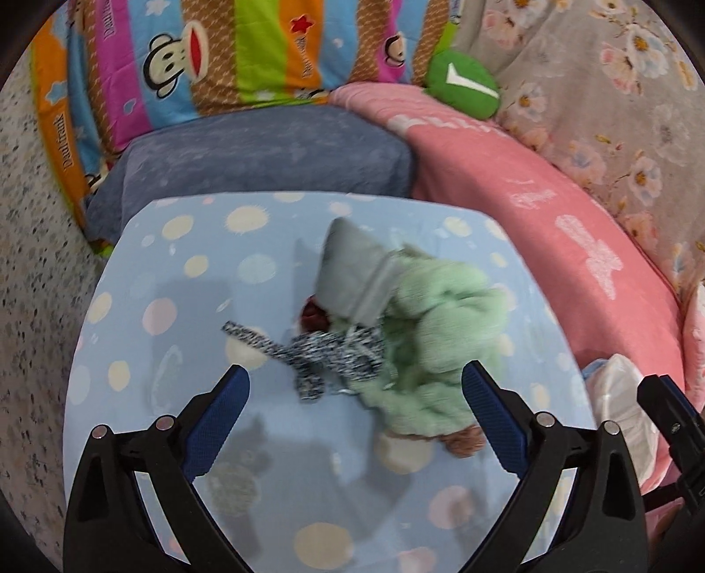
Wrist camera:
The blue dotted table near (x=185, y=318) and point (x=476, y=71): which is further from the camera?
That's point (x=476, y=71).
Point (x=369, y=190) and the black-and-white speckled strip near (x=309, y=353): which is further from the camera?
That's point (x=369, y=190).
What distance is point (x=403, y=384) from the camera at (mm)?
Its depth is about 210 millimeters.
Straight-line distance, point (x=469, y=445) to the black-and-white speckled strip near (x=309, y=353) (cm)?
Just about 16.1 centimeters.
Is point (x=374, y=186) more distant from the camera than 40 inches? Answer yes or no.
no
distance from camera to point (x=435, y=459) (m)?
It's roughly 0.208 meters from the lens.
